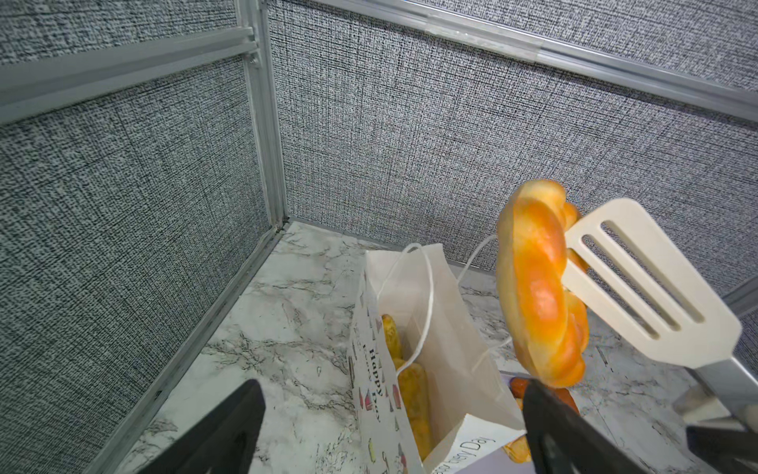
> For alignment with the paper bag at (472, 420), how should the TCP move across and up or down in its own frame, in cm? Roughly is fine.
Right: 7 cm, down: 13 cm.
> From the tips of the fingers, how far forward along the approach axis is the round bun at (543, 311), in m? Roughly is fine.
About 0.03 m.
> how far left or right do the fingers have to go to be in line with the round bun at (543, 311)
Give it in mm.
Right: 67 mm.
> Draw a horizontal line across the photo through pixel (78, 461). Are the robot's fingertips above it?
Yes.
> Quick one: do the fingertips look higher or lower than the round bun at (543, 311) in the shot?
Lower.
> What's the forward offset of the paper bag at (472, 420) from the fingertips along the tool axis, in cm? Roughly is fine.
About 7 cm.
